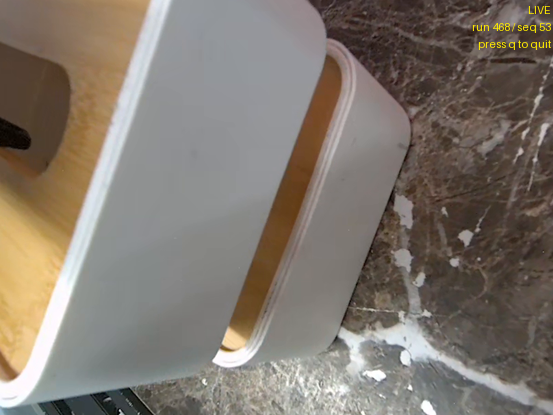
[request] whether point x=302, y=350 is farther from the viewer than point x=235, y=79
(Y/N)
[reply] Y
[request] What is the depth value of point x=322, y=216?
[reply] 6.7 in
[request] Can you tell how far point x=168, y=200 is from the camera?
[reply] 4.2 in
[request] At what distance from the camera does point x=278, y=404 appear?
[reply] 9.0 in
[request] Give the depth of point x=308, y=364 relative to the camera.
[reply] 8.8 in
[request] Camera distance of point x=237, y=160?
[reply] 4.7 in
